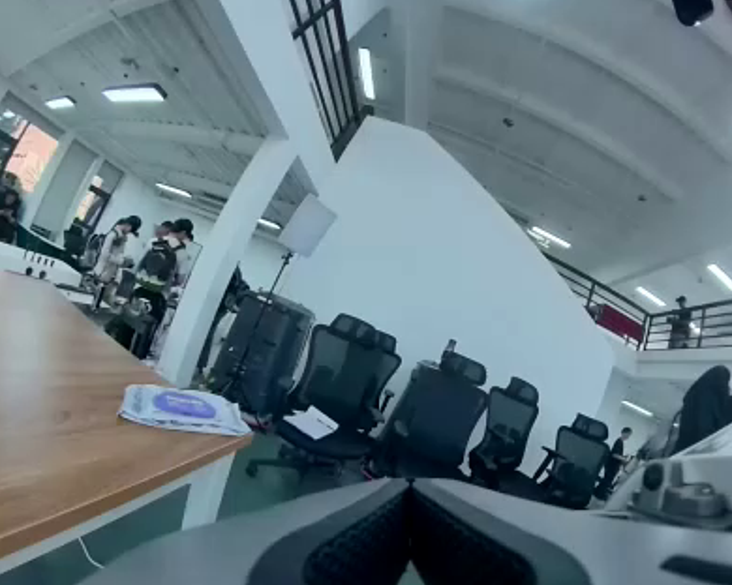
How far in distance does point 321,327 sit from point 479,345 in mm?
1611

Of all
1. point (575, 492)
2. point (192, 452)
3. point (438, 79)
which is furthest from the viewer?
point (438, 79)

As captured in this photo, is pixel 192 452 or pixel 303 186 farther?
pixel 303 186

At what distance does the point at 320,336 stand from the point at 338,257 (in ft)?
4.090

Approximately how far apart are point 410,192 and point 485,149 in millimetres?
3595

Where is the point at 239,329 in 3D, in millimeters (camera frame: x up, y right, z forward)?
(-280, -1046, 2266)

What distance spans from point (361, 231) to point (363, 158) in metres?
1.004

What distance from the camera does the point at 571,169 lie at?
4.595m

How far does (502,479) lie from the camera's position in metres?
1.459

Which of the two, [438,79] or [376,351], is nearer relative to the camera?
[376,351]

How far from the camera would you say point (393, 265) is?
293.9 cm

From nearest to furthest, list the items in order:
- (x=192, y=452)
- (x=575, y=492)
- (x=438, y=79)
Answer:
1. (x=192, y=452)
2. (x=575, y=492)
3. (x=438, y=79)

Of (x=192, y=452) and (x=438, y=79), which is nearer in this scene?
(x=192, y=452)

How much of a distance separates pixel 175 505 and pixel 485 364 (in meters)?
2.660

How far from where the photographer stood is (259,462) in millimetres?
1510

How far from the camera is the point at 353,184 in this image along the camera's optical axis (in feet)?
10.716

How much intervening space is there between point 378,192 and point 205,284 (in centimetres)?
202.2

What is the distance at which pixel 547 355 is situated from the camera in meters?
2.577

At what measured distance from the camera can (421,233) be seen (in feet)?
9.911

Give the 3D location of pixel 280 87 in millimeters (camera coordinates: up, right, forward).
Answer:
(1634, -703, 2053)

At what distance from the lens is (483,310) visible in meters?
2.746

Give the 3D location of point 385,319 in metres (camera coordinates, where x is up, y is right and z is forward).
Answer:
(-0.267, 0.192, 2.782)

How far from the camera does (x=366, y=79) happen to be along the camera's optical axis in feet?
15.309
